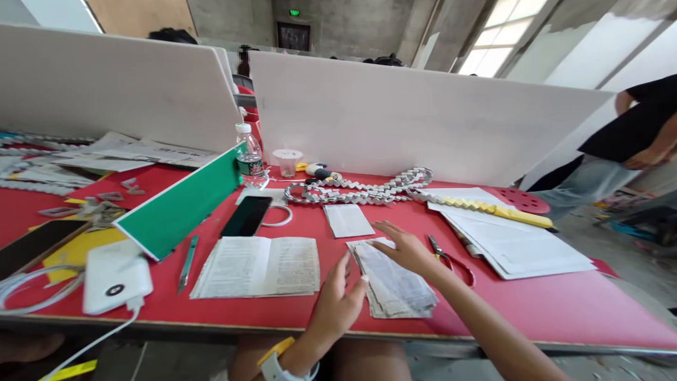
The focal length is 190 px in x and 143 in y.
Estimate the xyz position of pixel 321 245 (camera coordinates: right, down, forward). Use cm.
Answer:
(-3.7, 15.7, 41.1)

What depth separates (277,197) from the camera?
536 mm

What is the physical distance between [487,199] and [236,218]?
81.4 cm

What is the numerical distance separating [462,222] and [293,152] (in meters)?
0.544

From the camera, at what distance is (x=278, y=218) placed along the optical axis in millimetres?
465

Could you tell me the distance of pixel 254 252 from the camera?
1.165 feet

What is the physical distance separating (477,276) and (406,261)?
20.8 centimetres

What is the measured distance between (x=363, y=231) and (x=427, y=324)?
23.5cm

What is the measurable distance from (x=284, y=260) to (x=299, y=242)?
57 millimetres

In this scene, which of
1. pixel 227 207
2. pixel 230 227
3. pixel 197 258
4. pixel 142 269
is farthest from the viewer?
pixel 230 227

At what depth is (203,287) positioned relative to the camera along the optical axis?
0.977 ft

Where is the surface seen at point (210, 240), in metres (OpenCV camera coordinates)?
(-0.268, 0.138, 0.387)

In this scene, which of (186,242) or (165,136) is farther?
(165,136)

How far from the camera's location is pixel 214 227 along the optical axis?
419mm

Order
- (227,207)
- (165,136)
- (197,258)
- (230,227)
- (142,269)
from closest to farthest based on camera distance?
(142,269) < (197,258) < (227,207) < (230,227) < (165,136)

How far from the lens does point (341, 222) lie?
47.6 centimetres

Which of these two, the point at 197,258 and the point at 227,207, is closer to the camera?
the point at 197,258

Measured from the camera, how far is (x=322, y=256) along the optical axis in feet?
1.256

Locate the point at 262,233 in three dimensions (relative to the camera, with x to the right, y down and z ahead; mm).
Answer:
(-169, 127, 417)

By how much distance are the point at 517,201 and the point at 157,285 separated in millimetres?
1631

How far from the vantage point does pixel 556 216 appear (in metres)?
1.613

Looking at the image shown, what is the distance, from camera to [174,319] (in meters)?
0.260
